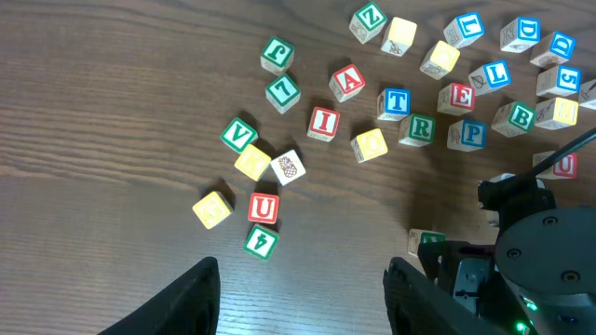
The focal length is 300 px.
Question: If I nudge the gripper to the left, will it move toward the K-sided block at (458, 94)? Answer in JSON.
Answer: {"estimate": false}

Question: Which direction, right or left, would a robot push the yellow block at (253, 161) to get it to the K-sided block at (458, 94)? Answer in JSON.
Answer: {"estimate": "right"}

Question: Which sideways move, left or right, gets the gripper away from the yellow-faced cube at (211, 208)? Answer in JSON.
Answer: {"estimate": "right"}

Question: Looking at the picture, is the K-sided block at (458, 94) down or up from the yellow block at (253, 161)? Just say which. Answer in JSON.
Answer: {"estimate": "up"}

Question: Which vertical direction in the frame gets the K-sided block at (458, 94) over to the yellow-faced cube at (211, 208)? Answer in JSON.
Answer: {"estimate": "down"}

